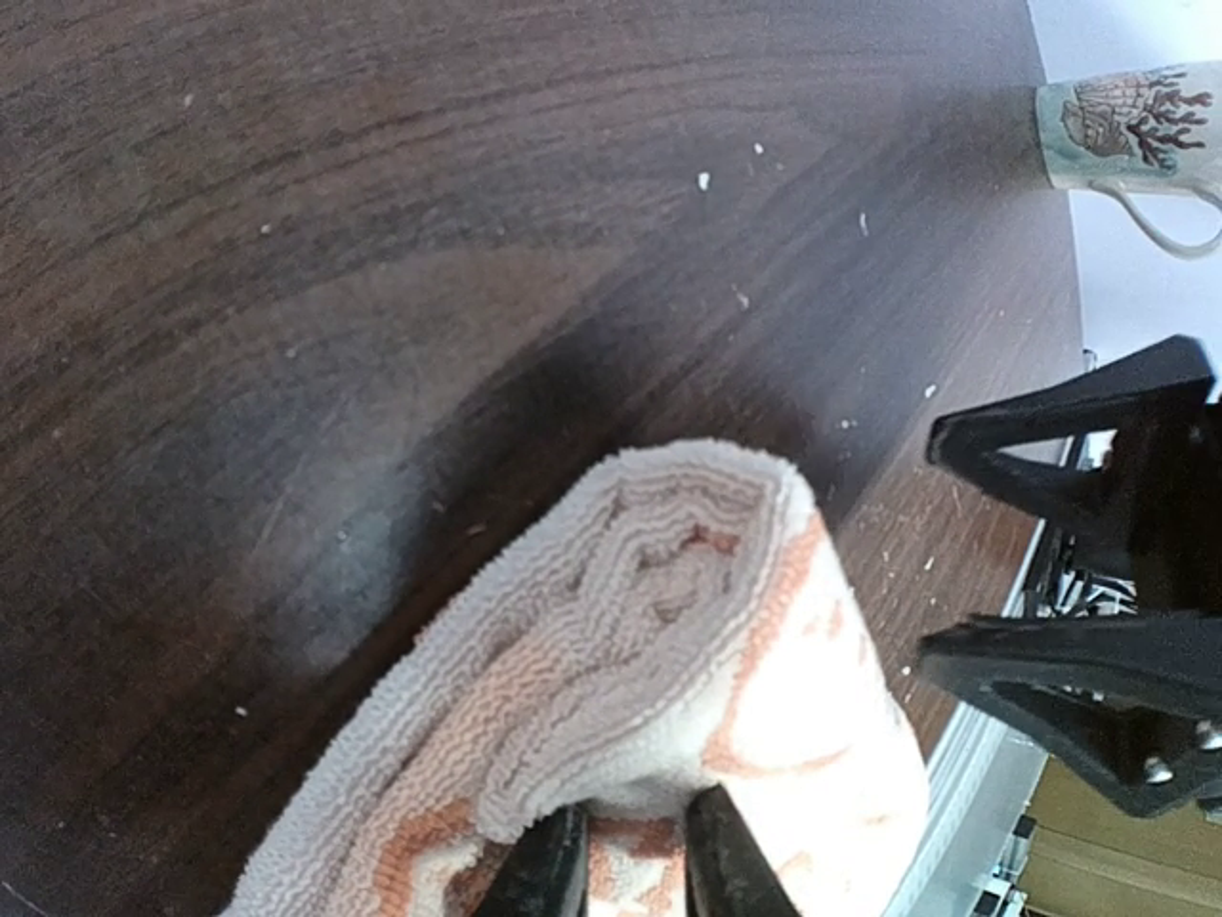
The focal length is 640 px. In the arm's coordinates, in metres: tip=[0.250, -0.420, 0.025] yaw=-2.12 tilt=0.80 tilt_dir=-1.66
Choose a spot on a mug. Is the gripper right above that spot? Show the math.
Mug: at (1121, 134)
Where the gripper would land: (634, 811)
Gap right in the image ~ 0.360 m
Gap up in the image ~ 0.243 m
Image right, in the arm's axes = (cos(yaw), sin(yaw)) = (cos(-2.12), sin(-2.12)) = (-0.522, -0.853)
Image up, in the arm's axes = (-sin(yaw), cos(yaw)) = (0.853, -0.522)
Move = gap right * image right + gap up * image up = 0.360 * (-0.522, -0.853) + 0.243 * (0.853, -0.522) = (0.019, -0.434) m
Goal = tip + move = (0.250, -0.420) + (0.019, -0.434) = (0.269, -0.854) m
Length of the move = sqrt(0.019**2 + (-0.434)**2) = 0.434 m
Lined up (within 0.02 m)? 0.434 >= 0.02, so no
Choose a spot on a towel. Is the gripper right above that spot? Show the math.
Towel: at (669, 644)
Where the gripper would land: (634, 811)
Gap right in the image ~ -0.007 m, ignoring height (the point only appears right of the landing spot because of the viewpoint)
Gap up in the image ~ 0.034 m
Image right, in the arm's axes = (cos(yaw), sin(yaw)) = (cos(-2.12), sin(-2.12)) = (-0.522, -0.853)
Image up, in the arm's axes = (-sin(yaw), cos(yaw)) = (0.853, -0.522)
Move = gap right * image right + gap up * image up = -0.007 * (-0.522, -0.853) + 0.034 * (0.853, -0.522) = (0.033, -0.012) m
Goal = tip + move = (0.250, -0.420) + (0.033, -0.012) = (0.283, -0.432) m
Length of the move = sqrt(0.033**2 + (-0.012)**2) = 0.035 m
Lined up (within 0.02 m)? 0.035 >= 0.02, so no
